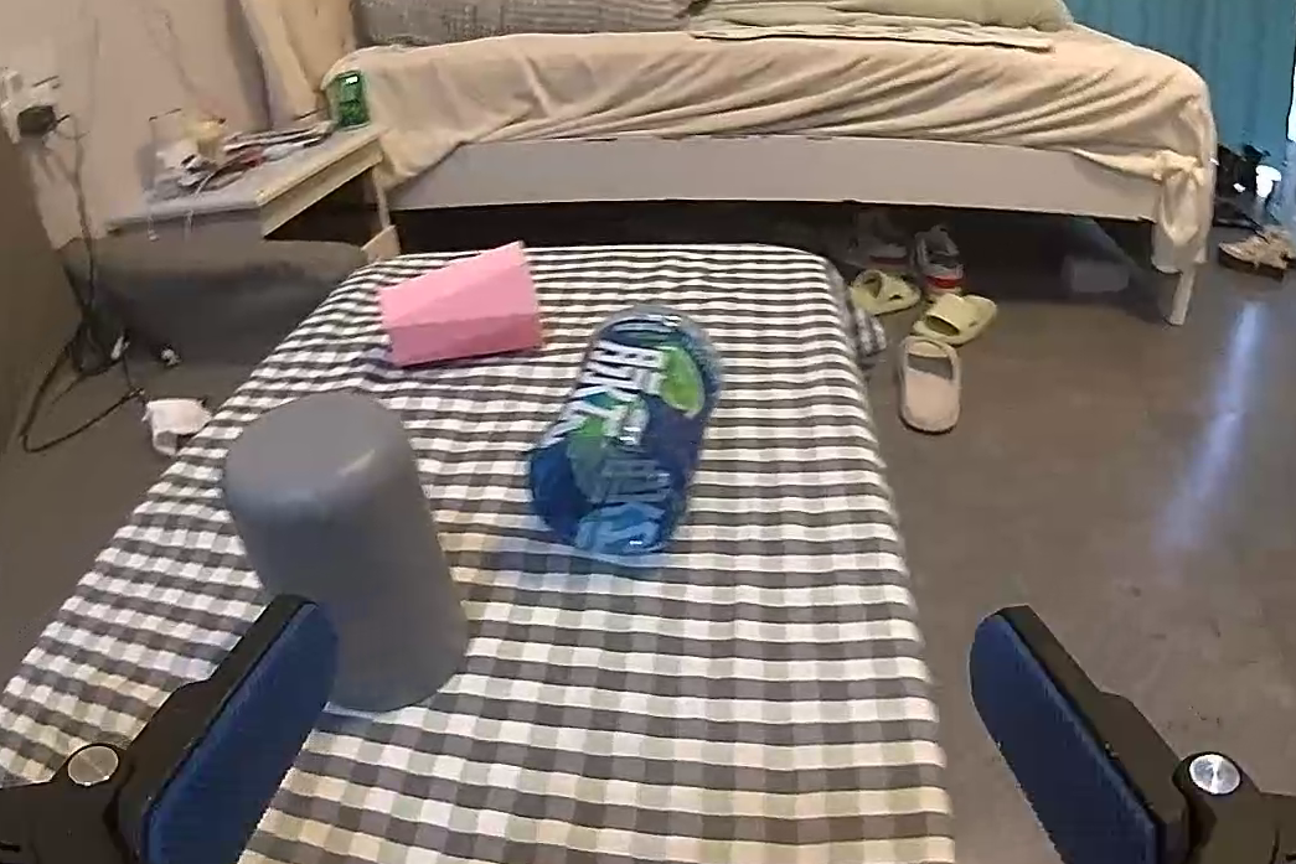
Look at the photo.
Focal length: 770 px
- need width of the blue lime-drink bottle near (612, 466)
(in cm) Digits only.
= 5.8
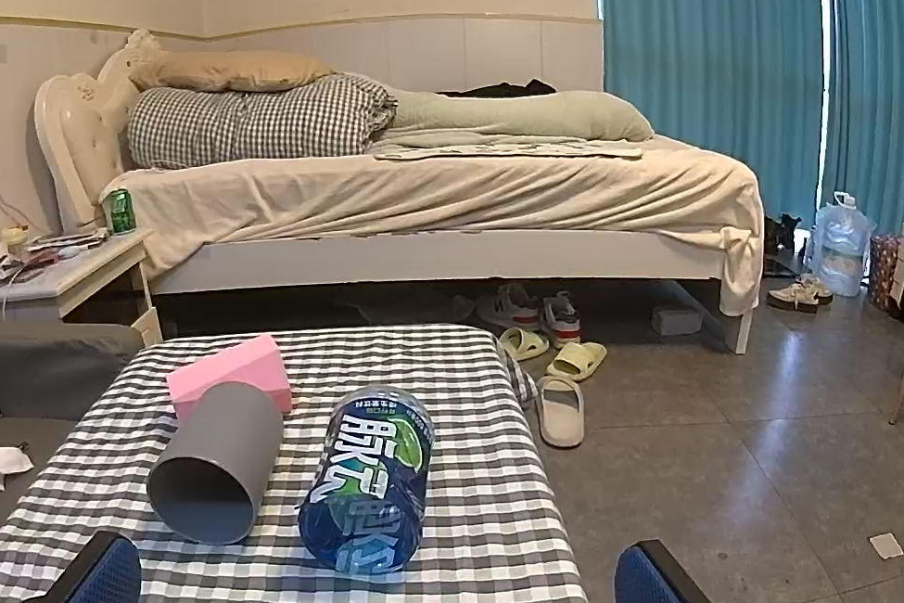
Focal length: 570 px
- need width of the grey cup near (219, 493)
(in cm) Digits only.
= 6.4
